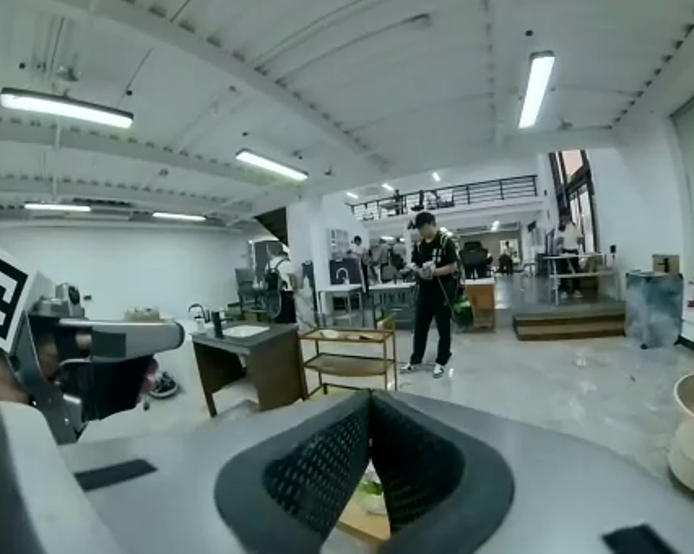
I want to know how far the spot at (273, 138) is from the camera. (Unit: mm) Maybe 2915mm.
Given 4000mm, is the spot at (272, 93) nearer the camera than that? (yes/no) Yes.
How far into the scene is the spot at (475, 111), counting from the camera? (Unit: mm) Looks like 2343mm.
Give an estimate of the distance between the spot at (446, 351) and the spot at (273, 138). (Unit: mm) Roughly 3285mm in a straight line.
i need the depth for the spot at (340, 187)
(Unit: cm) Looks like 457.9cm.
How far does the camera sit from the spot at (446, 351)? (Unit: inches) Its depth is about 89.5in.
